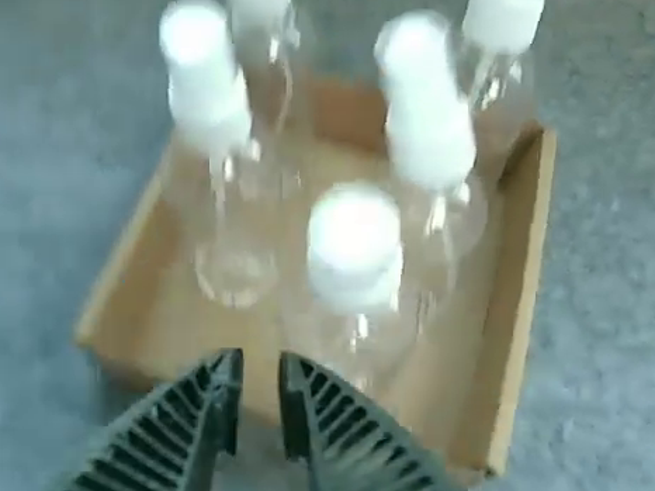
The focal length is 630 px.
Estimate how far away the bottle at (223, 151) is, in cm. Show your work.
Physical span ≈ 3.4 cm
Edges: (170, 153), (274, 151)
Span in pixels = √((274 − 170)² + (153 − 151)²) = 104 px
Distance from the camera = focal length × physical span / span in pixels = 630 × 3.4 / 104 = 20.6 cm
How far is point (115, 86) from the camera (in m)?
0.33
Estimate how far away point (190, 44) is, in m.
0.16
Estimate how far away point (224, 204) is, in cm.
21.9
